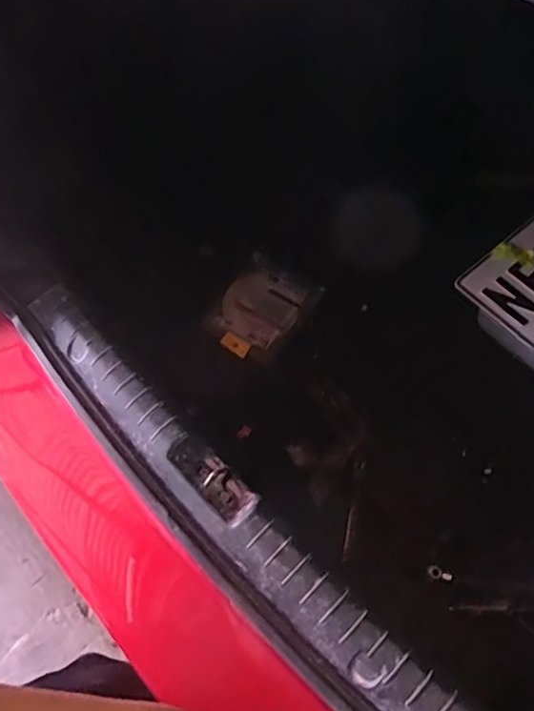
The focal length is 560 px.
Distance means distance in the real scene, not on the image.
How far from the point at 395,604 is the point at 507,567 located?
0.498ft

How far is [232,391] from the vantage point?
830 millimetres

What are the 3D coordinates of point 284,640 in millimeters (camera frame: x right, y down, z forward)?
(17, 274, 532)

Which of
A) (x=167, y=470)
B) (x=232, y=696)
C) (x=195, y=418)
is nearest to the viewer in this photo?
(x=167, y=470)

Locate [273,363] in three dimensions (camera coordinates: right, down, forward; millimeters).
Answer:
(9, 12, 846)

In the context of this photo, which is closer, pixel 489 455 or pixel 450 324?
pixel 489 455

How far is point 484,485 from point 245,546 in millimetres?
360

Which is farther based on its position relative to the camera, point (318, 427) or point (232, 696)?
point (232, 696)

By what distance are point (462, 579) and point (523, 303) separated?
35.7cm

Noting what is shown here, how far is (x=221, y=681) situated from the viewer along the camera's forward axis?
2.965ft

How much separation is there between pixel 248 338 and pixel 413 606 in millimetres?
431

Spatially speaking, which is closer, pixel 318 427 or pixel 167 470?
pixel 167 470

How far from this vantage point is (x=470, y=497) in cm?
73.0

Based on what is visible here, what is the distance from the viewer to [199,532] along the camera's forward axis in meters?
0.584

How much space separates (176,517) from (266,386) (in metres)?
0.290

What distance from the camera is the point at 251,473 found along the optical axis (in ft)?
2.535

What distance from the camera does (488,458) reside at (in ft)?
2.520

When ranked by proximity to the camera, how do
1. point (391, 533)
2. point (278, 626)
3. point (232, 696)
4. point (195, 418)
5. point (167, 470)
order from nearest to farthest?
point (278, 626) → point (167, 470) → point (391, 533) → point (195, 418) → point (232, 696)

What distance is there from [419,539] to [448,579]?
0.063m

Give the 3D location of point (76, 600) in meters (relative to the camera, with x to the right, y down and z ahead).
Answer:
(-0.425, 0.548, 1.236)

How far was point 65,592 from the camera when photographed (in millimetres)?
1249

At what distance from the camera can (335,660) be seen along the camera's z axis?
52.6cm

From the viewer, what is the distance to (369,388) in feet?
2.748
